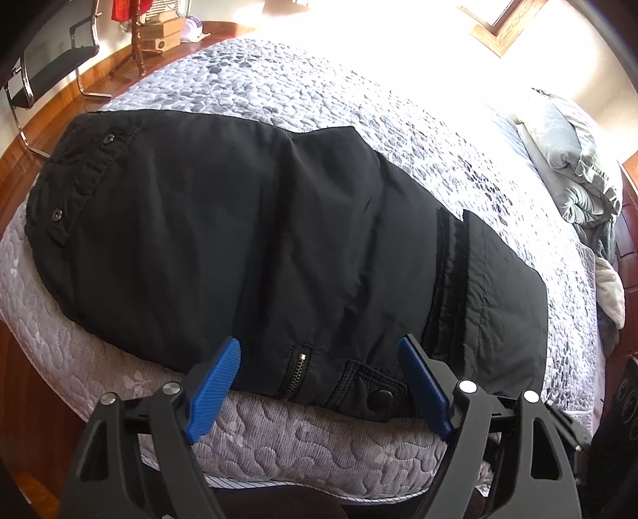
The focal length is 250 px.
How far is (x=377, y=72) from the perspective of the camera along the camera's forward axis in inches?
19.44

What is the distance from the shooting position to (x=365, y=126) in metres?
0.32

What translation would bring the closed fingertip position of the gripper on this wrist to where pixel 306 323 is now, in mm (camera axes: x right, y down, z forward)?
(-7, -3, 18)

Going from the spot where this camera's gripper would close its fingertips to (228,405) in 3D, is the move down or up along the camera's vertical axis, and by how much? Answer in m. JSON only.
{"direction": "down", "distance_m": 0.064}

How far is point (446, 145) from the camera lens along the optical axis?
1.363 ft

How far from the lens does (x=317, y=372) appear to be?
14.8 cm

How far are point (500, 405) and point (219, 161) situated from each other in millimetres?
208

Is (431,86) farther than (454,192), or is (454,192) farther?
(431,86)

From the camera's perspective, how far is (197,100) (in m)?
0.24

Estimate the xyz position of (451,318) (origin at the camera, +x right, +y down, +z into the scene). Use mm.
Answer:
(103, 36, 168)

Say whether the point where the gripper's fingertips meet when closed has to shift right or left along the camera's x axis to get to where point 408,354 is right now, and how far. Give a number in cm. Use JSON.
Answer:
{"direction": "right", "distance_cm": 4.1}

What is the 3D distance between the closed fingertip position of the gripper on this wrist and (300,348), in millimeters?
23

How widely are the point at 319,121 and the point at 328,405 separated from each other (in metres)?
0.33

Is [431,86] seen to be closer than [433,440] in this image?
No

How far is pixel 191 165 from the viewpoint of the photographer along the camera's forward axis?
148mm

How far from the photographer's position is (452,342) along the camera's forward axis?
0.527 ft

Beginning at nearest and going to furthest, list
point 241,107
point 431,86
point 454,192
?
point 241,107 < point 454,192 < point 431,86

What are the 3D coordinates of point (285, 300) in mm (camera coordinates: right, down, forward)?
(-20, 18, 147)

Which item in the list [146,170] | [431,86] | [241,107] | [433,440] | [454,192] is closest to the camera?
[146,170]

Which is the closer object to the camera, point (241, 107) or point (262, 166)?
point (262, 166)

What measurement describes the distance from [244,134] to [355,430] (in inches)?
10.11

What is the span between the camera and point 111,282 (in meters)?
0.12

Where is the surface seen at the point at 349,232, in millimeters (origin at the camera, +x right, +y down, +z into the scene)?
(21, -26, 164)

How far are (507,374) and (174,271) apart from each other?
0.28 m

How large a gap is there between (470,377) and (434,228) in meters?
0.13

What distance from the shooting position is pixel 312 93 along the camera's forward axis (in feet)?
1.06

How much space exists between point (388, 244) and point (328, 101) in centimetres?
29.7
